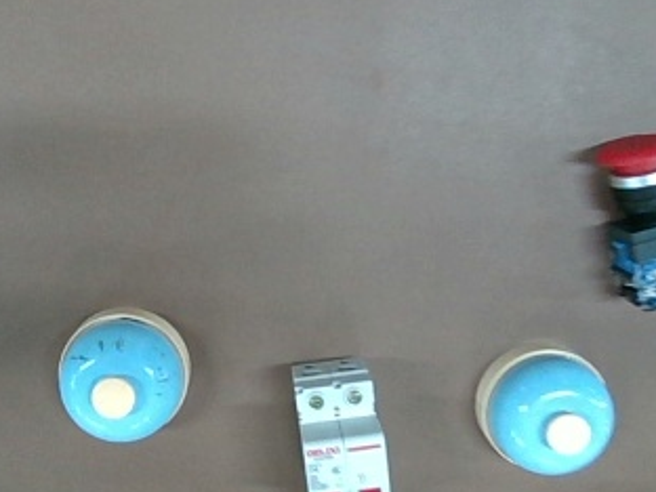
Input: Give me the depth of the point at (181, 398).
Output: 39.3 cm
Input: Is the point at (324, 230) out past 20 cm from the camera? (Y/N)
Output: Y
Input: Report the depth value at the point at (364, 297).
Output: 41.1 cm
Input: Would the point at (276, 192) be more than 20 cm from the camera in this shot? (Y/N)
Output: Y
Input: Measure how far the point at (411, 490) and the point at (560, 51) are from each other.
Output: 23.4 cm
Input: Is the point at (560, 51) less than 60 cm from the camera? (Y/N)
Output: Y
Input: Roughly how far is the point at (276, 192) from the point at (181, 398) in the actual scene?
Output: 11.1 cm
Input: What's the depth to the point at (411, 490)?
Output: 43.1 cm
